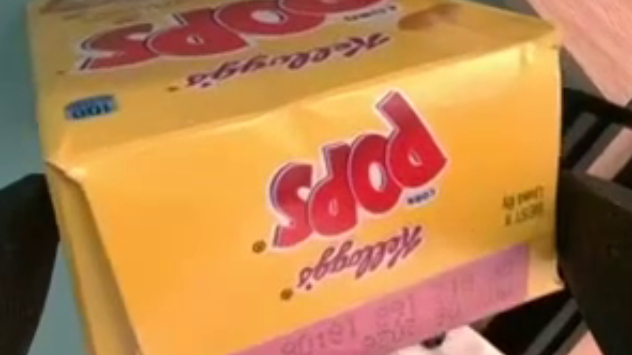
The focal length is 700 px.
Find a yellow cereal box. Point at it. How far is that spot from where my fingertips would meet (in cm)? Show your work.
Where the fingertips would meet: at (324, 216), depth ≈ 10.9 cm
Yellow cereal box: at (301, 110), depth ≈ 9.6 cm
Ahead = object depth - fingertip depth = 9.6 - 10.9 = -1.3 cm
Right of the fingertips ≈ -0.4 cm
Down from the fingertips ≈ -1.7 cm
Total distance = sqrt(ahead^2 + right^2 + down^2) = sqrt((-1.3)^2 + (-0.4)^2 + (-1.7)^2) = 2.2 cm
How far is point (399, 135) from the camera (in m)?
0.102
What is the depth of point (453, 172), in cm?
10.6
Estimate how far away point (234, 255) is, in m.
0.097
